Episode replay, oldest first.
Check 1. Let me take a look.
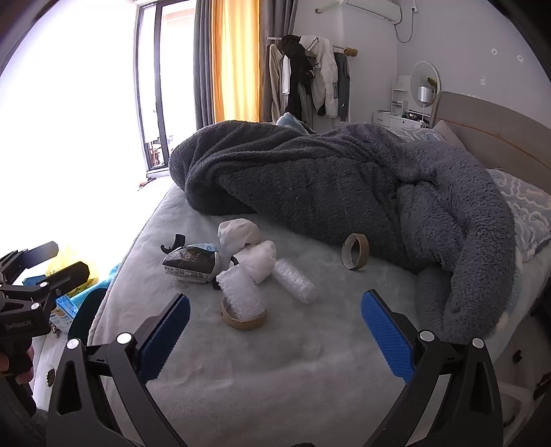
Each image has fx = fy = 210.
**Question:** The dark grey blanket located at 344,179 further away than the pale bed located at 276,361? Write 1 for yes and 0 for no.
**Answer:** 1

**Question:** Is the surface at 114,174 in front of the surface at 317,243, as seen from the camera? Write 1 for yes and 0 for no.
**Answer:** 0

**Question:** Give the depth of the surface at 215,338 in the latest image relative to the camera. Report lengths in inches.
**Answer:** Roughly 8.2 inches.

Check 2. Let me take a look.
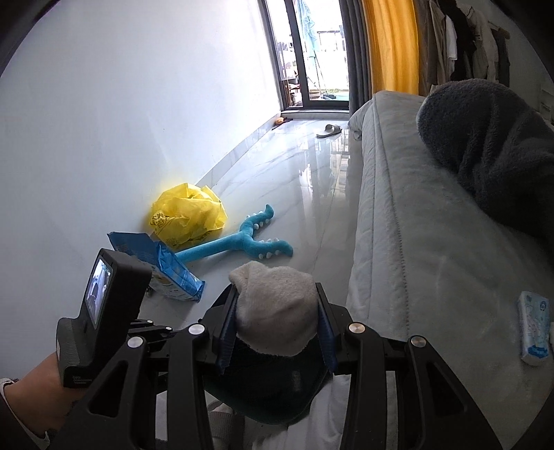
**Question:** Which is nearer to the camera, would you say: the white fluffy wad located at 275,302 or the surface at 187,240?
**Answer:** The white fluffy wad located at 275,302.

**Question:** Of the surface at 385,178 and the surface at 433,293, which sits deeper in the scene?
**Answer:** The surface at 385,178.

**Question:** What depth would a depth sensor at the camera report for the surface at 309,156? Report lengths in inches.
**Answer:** Roughly 50.3 inches.

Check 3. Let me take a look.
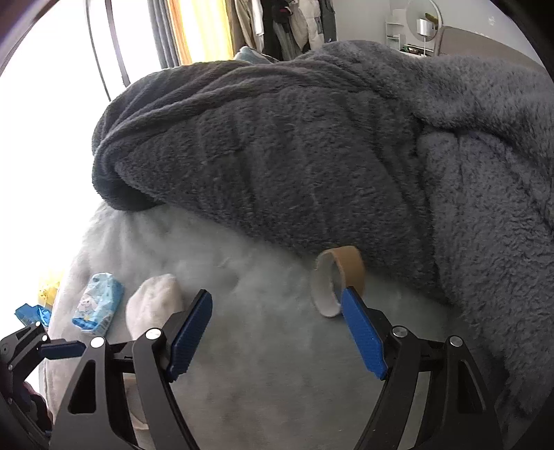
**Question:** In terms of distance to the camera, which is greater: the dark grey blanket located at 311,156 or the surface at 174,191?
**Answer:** The surface at 174,191.

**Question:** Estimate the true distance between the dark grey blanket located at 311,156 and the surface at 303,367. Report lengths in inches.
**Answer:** Roughly 6.5 inches.

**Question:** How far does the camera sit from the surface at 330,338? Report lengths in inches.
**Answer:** Roughly 5.8 inches.

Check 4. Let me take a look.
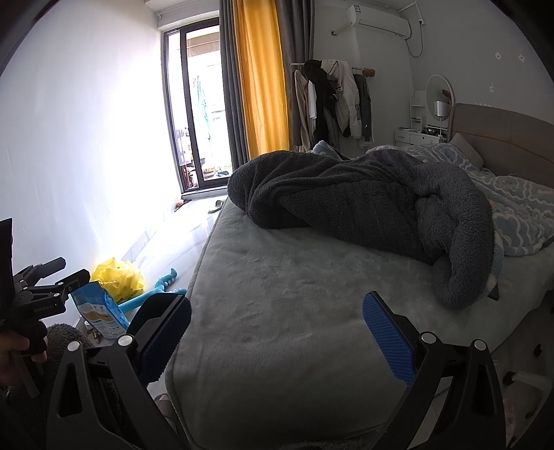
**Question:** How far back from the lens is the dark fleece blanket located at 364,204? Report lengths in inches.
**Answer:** Roughly 18.4 inches.

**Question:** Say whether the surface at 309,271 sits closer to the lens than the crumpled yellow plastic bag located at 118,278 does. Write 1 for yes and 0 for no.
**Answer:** 1

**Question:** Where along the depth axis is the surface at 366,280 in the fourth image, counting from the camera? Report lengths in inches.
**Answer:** Roughly 14.4 inches.

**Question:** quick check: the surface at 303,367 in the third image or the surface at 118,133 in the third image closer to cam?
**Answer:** The surface at 303,367 in the third image.

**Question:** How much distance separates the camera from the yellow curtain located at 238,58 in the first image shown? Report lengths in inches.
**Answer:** Roughly 56.9 inches.

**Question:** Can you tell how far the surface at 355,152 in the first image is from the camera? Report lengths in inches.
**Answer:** Roughly 16.4 inches.

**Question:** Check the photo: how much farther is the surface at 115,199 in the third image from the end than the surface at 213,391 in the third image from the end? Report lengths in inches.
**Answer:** Roughly 15.7 inches.

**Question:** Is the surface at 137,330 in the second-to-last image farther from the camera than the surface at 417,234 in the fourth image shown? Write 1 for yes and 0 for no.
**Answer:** 0

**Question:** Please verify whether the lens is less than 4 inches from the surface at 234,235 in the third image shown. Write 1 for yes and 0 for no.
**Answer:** 0

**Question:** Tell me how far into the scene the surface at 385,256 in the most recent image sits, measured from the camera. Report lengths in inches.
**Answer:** Roughly 16.8 inches.

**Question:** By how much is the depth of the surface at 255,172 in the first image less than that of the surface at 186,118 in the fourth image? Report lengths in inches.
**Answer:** 67.8 inches.

